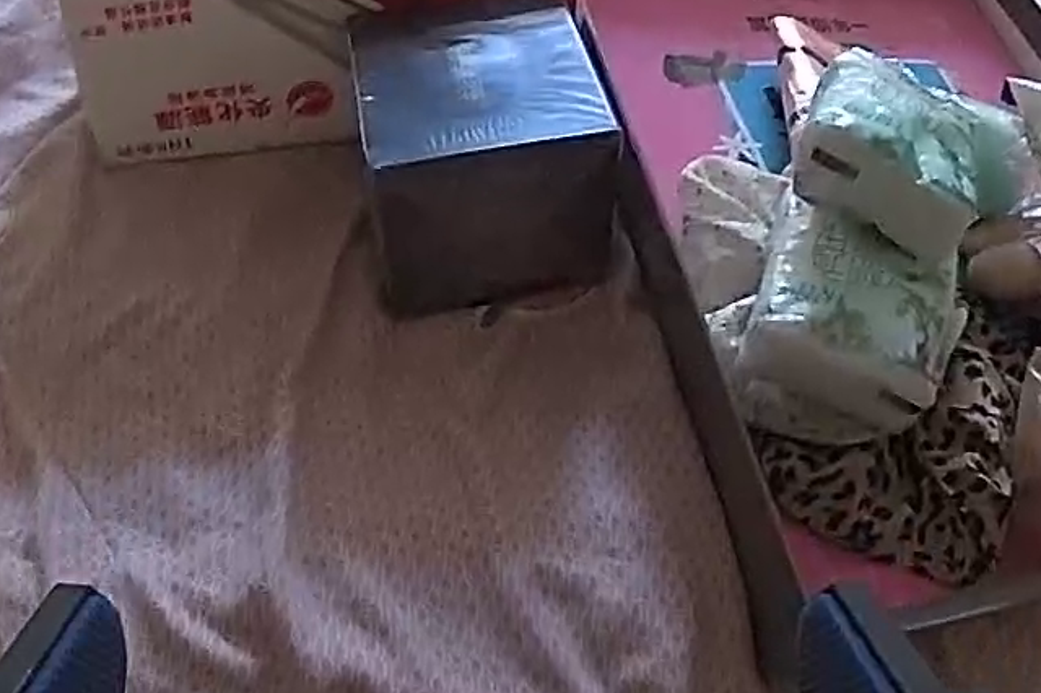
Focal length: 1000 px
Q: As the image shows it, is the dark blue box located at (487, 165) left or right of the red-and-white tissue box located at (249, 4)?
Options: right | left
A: right
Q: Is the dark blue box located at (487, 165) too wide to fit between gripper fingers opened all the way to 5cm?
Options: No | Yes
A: Yes
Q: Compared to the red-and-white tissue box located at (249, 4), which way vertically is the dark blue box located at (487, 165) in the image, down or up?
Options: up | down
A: down
